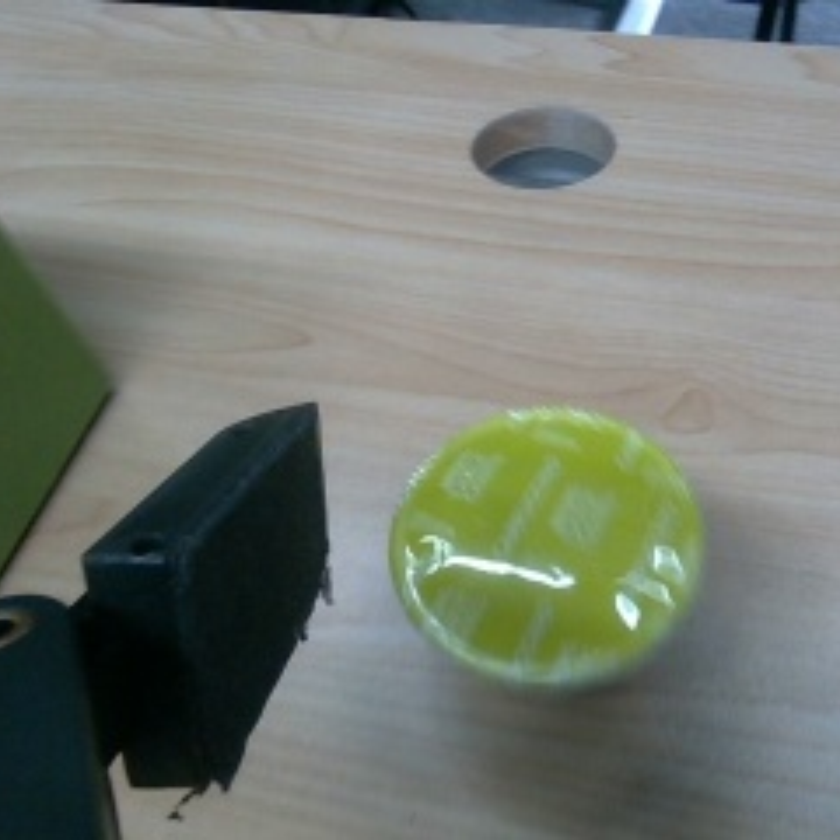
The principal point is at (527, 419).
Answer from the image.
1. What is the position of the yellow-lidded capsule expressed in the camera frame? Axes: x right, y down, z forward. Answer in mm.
[3, 20, 124]
